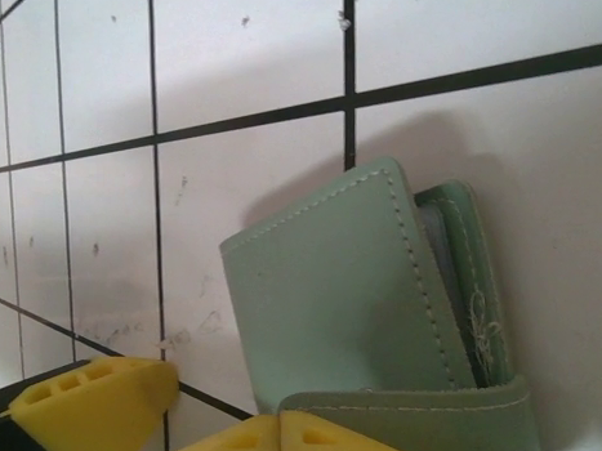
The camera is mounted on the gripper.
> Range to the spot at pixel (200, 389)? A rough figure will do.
approx. 19 centimetres
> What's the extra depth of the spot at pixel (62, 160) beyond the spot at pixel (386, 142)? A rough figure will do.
approx. 15 centimetres
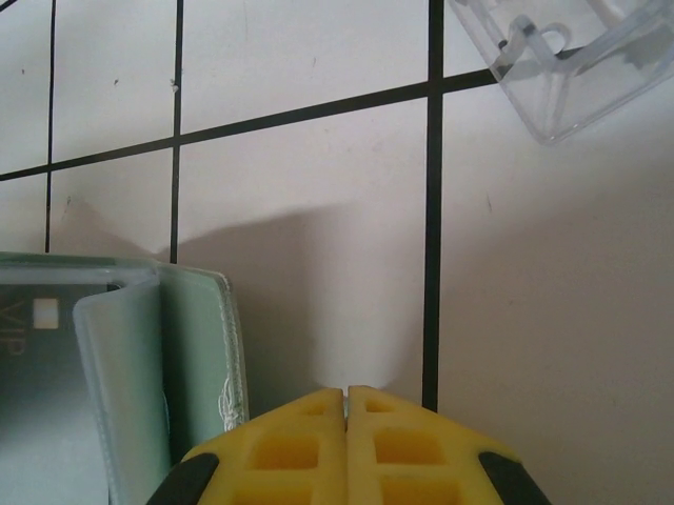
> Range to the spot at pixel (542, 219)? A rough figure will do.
approx. 9 centimetres
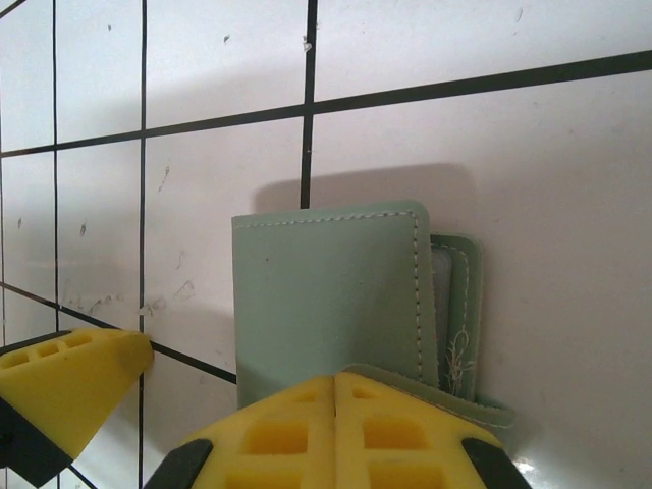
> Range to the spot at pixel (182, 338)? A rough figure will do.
approx. 18 centimetres
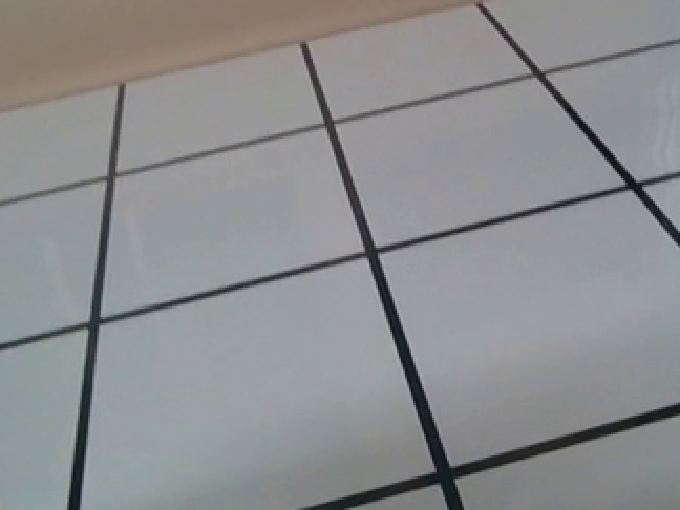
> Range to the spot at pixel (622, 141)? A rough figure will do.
approx. 33 centimetres
